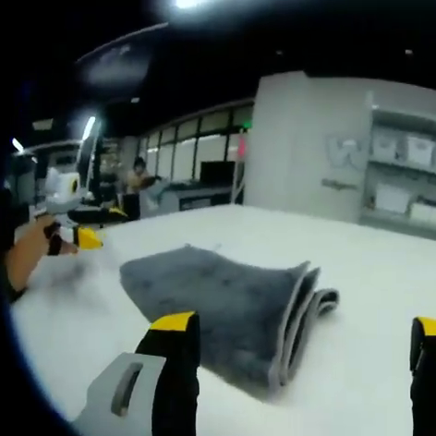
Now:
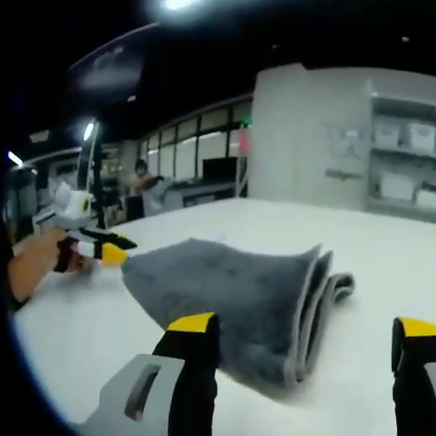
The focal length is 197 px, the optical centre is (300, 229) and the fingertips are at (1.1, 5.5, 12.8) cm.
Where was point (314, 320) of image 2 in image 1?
[298, 332]
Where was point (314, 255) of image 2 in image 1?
[302, 271]
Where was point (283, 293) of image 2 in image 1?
[271, 305]
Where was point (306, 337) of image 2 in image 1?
[290, 346]
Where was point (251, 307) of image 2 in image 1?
[242, 316]
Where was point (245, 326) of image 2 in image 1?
[235, 333]
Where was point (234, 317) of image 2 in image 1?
[225, 325]
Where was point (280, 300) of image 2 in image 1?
[268, 312]
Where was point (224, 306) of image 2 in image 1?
[216, 314]
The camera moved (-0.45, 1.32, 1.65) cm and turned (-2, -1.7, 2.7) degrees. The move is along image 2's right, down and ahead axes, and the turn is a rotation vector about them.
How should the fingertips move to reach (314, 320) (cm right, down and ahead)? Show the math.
Same point in image 1: (298, 332)
Lens distortion: too large to triangulate
Depth ≈ 17.1 cm
Right of the camera ≈ 1.3 cm
Down from the camera ≈ 8.6 cm
From the fingertips = (right, down, depth) - fingertips = (1.3, 8.6, 17.1) - (1.1, 5.5, 12.8) = (0.2, 3.1, 4.3) cm
If I closed now, would that point be between the fingertips? no
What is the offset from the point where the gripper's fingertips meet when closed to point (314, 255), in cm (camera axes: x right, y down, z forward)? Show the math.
Same point in image 1: (302, 271)
Lens distortion: small
Without the rotation = (302, 271) rotated by (2, 1.7, -2.7) degrees = (310, 264)
Parallax in y = 264 - 255 = 9 px, too small to triangulate
Depth ≈ 21.9 cm
Right of the camera = (x - centre x) · depth / focal length = (314 - 300) · 21.9 / 197 = 1.6 cm
Down from the camera = (y - centre y) · depth / focal length = (255 - 229) · 21.9 / 197 = 2.9 cm
From the fingertips = (right, down, depth) - fingertips = (1.6, 2.9, 21.9) - (1.1, 5.5, 12.8) = (0.5, -2.6, 9.1) cm
If I closed now, would that point be between the fingertips? no
